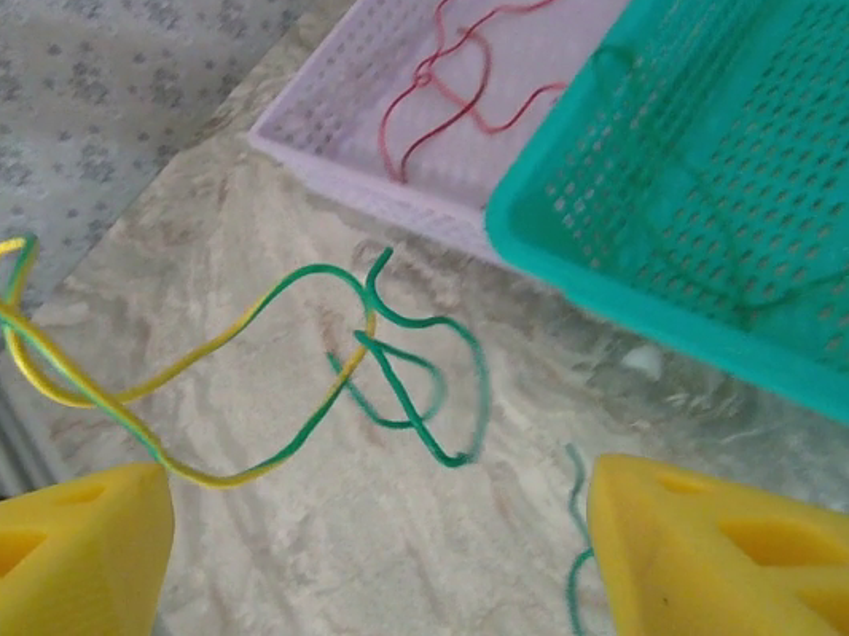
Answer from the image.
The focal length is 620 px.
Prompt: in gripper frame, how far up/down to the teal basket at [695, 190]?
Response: The gripper should go 5.6 cm down.

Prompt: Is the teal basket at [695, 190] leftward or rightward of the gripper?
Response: It's right for the teal basket.

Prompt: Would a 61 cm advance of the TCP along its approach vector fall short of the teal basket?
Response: No.

